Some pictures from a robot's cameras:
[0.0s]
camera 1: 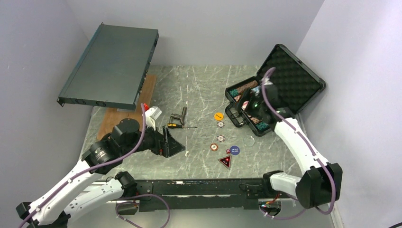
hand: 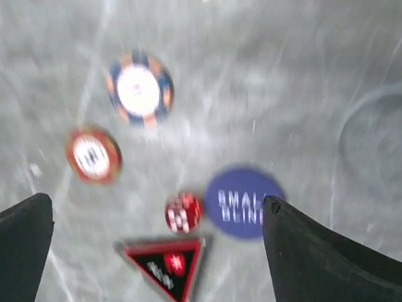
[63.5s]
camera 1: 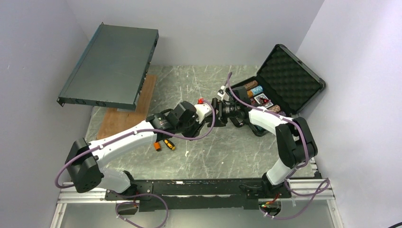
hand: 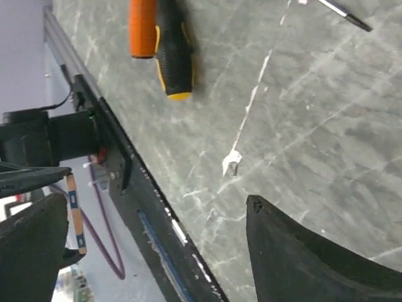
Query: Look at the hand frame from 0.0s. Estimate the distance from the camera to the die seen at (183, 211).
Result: 24.9cm.
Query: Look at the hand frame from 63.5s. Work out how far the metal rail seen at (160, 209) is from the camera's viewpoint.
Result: 45.1cm.
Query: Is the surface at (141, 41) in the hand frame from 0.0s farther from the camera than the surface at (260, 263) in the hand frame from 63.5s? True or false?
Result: True.
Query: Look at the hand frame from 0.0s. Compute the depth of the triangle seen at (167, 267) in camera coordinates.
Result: 27.0cm.
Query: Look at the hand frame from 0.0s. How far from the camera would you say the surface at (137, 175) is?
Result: 25.8cm.
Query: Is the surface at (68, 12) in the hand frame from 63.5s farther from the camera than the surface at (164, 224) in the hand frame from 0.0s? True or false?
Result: True.
